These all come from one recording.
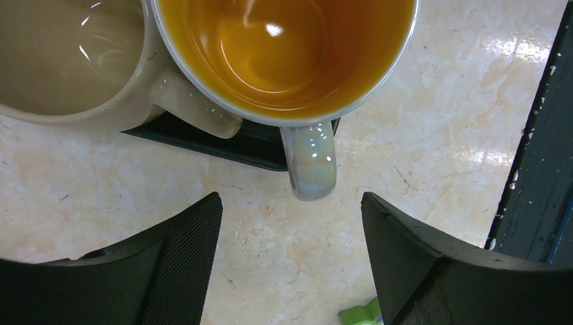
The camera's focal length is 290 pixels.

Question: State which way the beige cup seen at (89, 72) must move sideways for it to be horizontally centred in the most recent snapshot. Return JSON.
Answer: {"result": "right"}

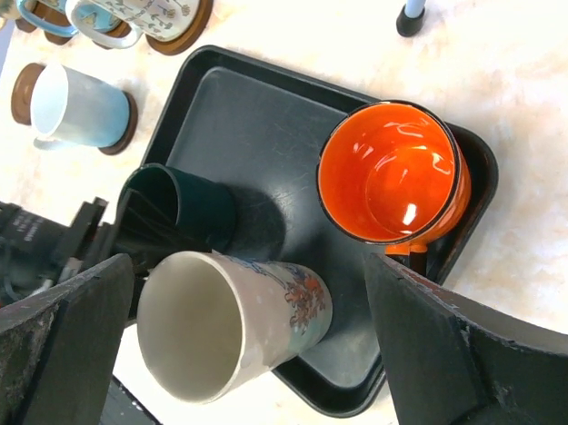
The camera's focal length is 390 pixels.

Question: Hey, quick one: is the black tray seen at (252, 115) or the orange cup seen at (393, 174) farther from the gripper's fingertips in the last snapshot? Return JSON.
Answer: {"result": "black tray"}

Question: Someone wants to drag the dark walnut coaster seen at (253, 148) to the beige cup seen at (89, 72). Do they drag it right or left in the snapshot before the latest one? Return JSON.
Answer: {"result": "left"}

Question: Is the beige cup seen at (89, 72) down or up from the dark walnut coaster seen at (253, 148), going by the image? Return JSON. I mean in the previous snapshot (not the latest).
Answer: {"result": "up"}

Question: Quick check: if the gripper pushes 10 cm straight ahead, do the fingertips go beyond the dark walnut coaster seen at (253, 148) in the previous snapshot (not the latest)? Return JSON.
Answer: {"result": true}

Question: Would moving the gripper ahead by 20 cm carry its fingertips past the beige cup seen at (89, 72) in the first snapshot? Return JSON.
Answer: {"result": true}

